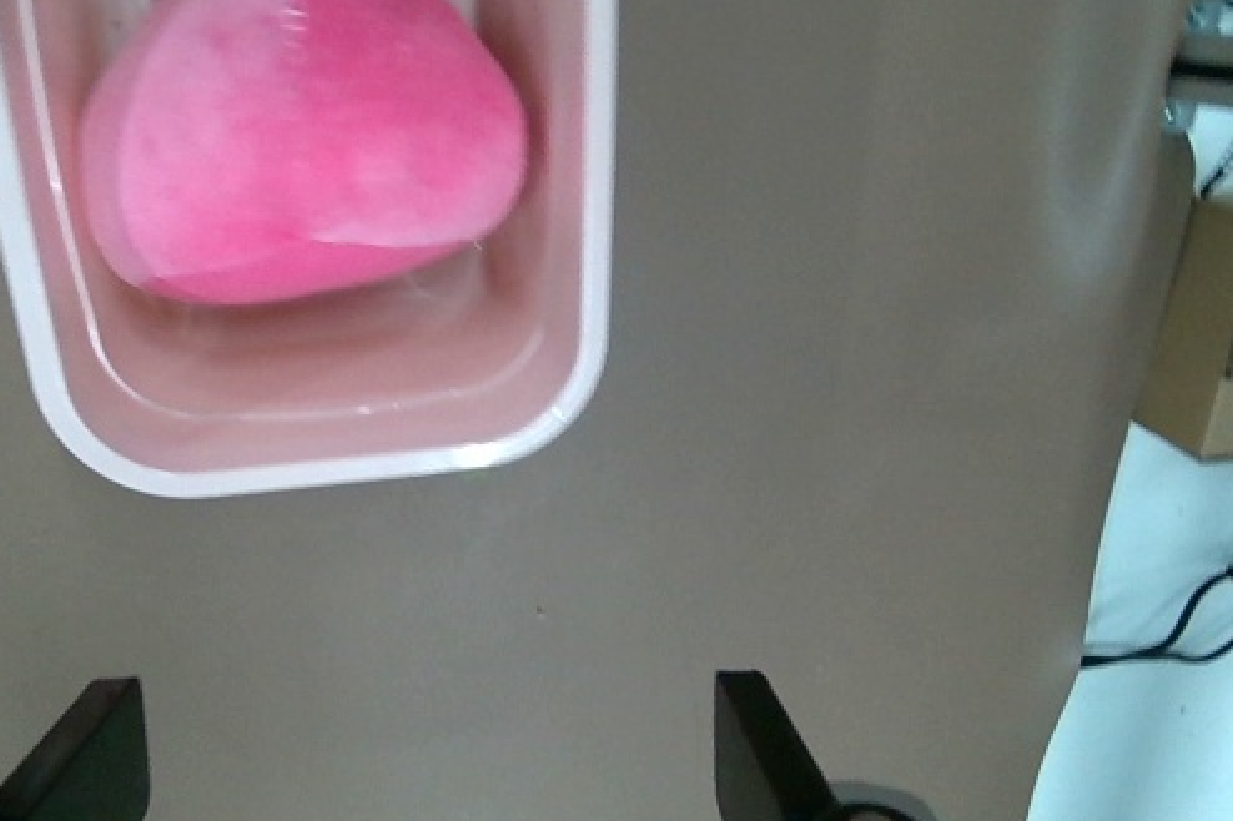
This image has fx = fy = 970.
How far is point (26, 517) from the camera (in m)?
0.554
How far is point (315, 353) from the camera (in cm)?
50.2
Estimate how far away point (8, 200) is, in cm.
35.2
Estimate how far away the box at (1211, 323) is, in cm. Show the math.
Physical span ≈ 16.9 cm
Edges: (1211, 200), (1211, 457)
Span in the image = 457 - 200 = 257 px
Depth = focal length · physical span / span in the image = 970 · 16.9 / 257 = 63.8 cm
